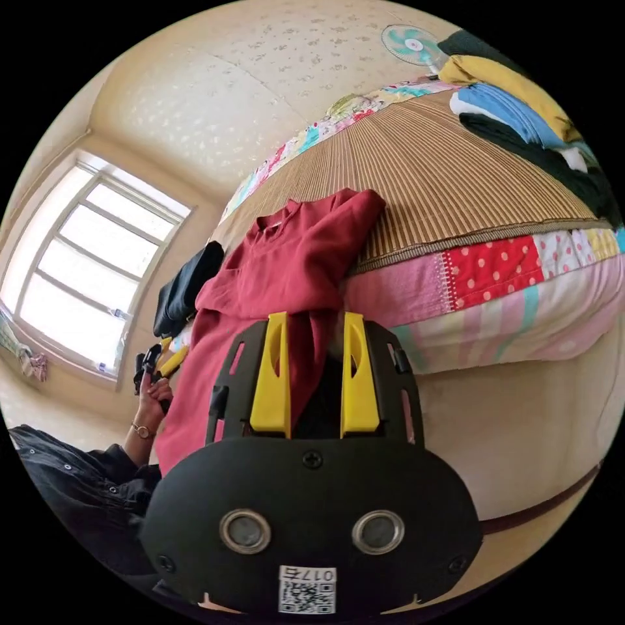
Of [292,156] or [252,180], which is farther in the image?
[252,180]

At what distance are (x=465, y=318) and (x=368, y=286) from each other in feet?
0.418

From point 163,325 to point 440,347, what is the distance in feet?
3.653

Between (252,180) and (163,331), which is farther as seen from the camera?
(252,180)

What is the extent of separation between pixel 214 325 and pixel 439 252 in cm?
49.8

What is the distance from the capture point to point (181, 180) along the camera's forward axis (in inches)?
61.38

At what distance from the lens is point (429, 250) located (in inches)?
6.93

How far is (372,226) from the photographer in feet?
0.816

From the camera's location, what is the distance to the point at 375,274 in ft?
0.725

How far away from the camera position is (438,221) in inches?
7.03

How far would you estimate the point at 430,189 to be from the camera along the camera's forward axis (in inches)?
7.88

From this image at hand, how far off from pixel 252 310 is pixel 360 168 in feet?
1.387

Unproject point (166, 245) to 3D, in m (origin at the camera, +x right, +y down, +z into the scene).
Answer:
(-1.542, -0.778, 1.491)

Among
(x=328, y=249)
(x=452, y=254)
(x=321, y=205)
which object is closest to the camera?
(x=452, y=254)

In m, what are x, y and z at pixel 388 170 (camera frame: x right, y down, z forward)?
(0.158, -0.305, 0.281)

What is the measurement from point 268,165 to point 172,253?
4.303 feet

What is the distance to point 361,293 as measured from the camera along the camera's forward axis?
0.767 feet

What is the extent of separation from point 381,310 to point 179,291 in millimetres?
852

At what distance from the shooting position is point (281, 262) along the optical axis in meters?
0.333

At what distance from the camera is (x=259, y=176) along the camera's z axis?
3.924ft

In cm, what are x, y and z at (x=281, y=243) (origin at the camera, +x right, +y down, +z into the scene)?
(-6.8, -17.2, 39.1)

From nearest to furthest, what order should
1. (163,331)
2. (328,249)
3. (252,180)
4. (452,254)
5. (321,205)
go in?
(452,254)
(328,249)
(321,205)
(163,331)
(252,180)
